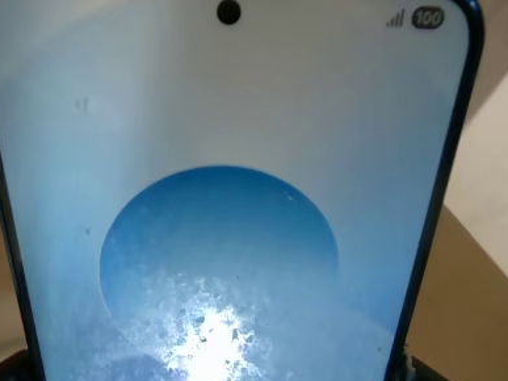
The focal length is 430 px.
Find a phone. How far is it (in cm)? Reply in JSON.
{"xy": [222, 125], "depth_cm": 6.9}
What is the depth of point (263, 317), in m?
0.083
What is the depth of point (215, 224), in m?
0.076
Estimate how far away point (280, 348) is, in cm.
8.6
